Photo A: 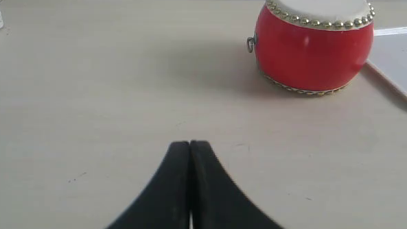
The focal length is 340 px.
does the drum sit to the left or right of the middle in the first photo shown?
Right.

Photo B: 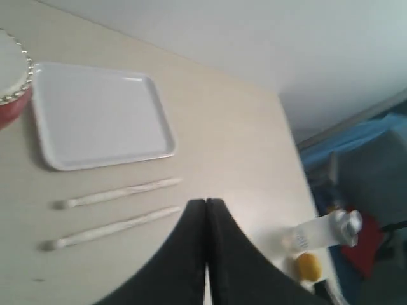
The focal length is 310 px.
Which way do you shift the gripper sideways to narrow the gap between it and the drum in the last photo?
Left.

